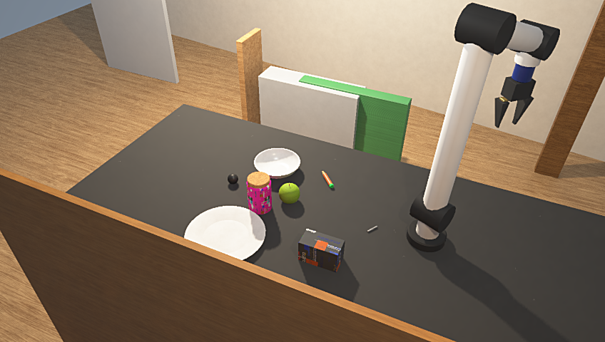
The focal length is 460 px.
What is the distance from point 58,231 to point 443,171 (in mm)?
1097

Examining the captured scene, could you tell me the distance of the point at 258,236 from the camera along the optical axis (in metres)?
1.47

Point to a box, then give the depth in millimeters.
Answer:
[321, 250], 1345 millimeters

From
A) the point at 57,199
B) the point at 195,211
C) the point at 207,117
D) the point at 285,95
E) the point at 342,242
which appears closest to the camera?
the point at 57,199

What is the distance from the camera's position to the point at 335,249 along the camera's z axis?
4.416 ft

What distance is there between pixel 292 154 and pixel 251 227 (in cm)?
39.7

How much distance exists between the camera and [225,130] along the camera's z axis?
1.98 meters

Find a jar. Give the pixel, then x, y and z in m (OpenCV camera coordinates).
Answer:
(259, 192), at (-0.142, 0.072, 1.503)

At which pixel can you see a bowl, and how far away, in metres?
[277,162], 1.798 metres

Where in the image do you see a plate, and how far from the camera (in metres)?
(228, 231), 1.504 metres

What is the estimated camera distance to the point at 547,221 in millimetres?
1561

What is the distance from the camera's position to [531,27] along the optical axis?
1.23m

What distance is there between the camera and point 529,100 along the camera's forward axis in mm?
1476

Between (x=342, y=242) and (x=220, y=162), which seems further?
(x=220, y=162)

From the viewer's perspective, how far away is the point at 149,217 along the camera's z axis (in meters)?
1.55

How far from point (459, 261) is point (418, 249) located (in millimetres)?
127

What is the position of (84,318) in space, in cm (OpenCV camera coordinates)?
(-76.4, 51.6, 159.8)

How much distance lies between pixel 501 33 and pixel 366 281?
762 millimetres

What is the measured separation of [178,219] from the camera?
154.9 centimetres

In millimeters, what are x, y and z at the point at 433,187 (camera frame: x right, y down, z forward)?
(382, 47, 1329)

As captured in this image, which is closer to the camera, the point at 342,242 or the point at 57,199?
the point at 57,199
